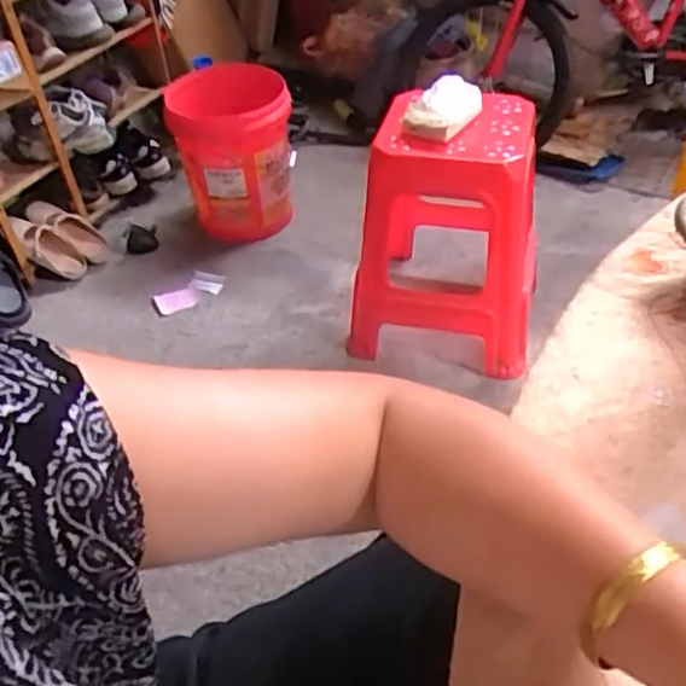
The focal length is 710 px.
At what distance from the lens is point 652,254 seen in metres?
0.489

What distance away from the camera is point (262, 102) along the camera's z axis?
1533 mm

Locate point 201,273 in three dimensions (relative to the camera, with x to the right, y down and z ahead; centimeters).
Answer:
(-33.2, -16.2, 167.2)

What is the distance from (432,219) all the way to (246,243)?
448 millimetres

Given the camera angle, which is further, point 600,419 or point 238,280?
point 238,280

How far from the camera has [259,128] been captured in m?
1.524

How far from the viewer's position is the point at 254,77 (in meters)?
1.609

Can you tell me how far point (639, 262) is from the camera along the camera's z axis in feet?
1.592

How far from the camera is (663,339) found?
43.6 centimetres

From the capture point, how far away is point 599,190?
1.888 metres

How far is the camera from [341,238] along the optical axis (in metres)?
1.722

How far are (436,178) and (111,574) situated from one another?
3.466 feet

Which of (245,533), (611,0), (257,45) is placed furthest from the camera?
(257,45)

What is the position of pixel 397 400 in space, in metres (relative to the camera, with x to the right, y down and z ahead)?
(0.027, 0.029, 0.358)

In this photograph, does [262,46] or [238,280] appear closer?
[238,280]

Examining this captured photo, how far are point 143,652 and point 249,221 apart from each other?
138.5 centimetres

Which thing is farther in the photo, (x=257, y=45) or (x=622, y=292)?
(x=257, y=45)

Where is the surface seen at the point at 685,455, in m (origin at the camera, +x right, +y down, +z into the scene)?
(0.176, 0.058, 0.368)

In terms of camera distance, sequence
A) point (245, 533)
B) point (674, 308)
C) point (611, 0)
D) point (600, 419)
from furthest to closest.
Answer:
point (611, 0)
point (674, 308)
point (600, 419)
point (245, 533)

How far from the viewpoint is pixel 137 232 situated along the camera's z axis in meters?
1.685

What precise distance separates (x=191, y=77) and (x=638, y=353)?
150.6 centimetres

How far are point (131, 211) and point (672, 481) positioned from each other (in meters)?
1.690

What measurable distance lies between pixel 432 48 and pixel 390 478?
1740mm
